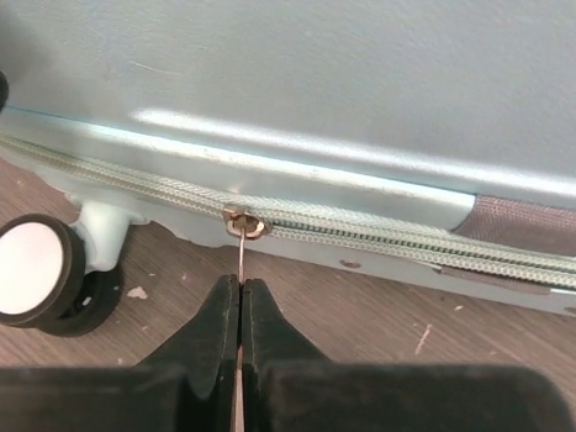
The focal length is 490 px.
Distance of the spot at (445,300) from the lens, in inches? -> About 10.2 inches from the camera.
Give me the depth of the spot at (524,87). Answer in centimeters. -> 9.0 centimeters, roughly.
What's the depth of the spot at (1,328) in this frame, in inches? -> I'd say 10.1 inches.
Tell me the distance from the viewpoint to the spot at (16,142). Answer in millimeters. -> Roughly 144 millimeters from the viewpoint.
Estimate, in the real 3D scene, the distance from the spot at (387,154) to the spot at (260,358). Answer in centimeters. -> That's roughly 5.8 centimeters.
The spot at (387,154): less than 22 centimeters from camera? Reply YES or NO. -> YES
